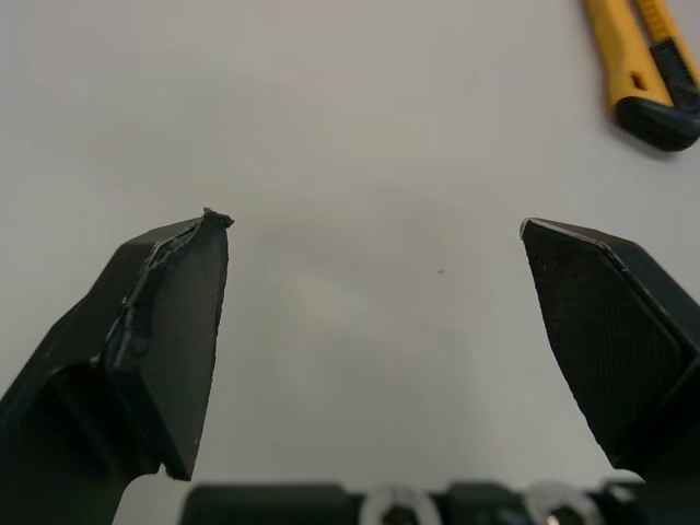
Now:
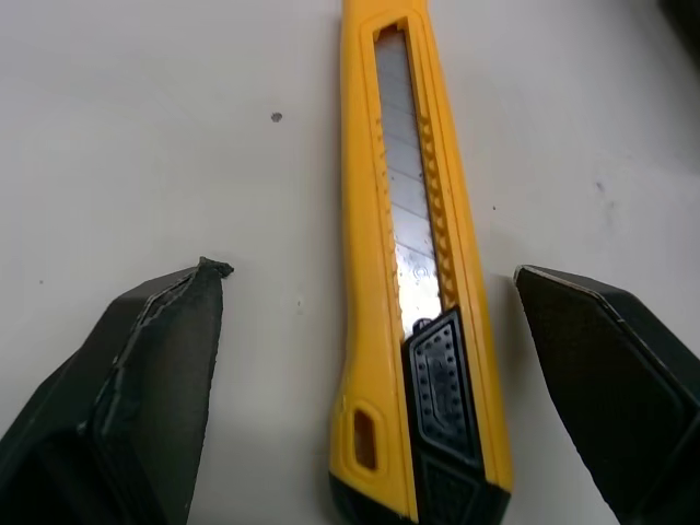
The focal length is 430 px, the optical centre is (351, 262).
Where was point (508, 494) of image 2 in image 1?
out of view
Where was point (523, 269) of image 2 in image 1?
on the gripper
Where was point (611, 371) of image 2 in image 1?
on the gripper
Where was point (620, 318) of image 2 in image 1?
on the gripper
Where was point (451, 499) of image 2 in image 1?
out of view
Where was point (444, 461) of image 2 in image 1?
out of view
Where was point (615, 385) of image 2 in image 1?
on the gripper
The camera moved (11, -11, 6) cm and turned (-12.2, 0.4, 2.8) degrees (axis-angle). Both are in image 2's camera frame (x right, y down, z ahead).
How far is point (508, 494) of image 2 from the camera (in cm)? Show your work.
In image 1: out of view, so can't triangulate
Depth ≈ 7.4 cm
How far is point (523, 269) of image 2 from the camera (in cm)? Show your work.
In image 1: it moves with the camera, so can't triangulate
Depth ≈ 9.6 cm
